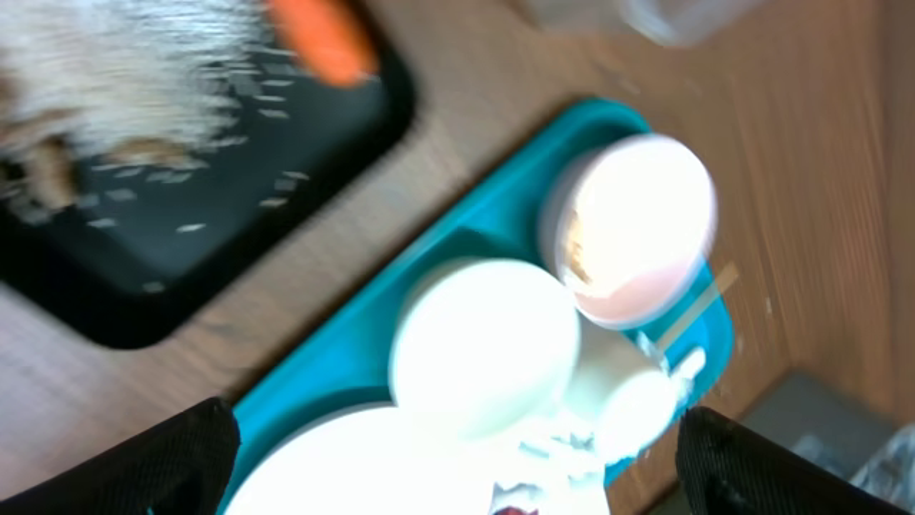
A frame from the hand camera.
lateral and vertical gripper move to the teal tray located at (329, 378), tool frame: 80 mm left / 122 mm down.
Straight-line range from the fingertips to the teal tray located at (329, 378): 213 mm.
